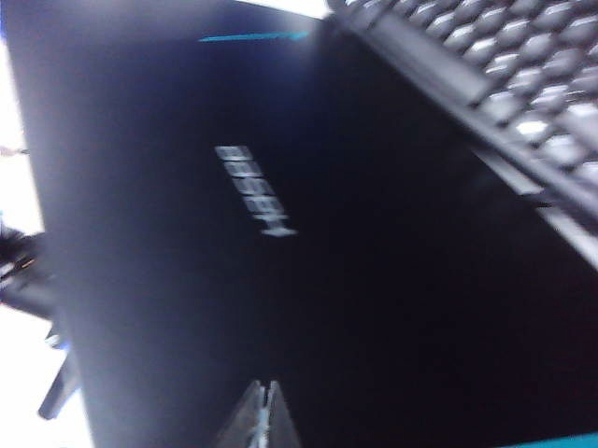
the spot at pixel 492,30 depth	11 inches.
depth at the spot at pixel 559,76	10 inches.
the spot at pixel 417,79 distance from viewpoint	12 inches.
